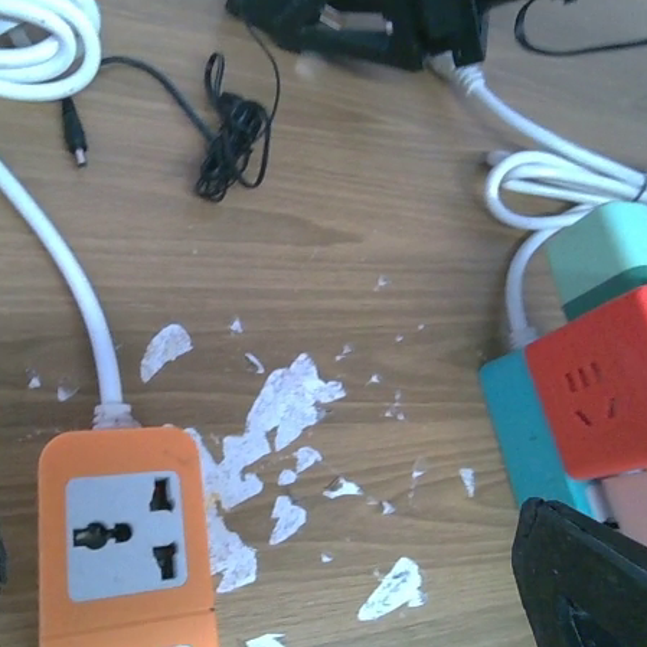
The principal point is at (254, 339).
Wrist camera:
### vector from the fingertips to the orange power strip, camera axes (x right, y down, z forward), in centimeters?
(-3.7, 3.8, 6.3)

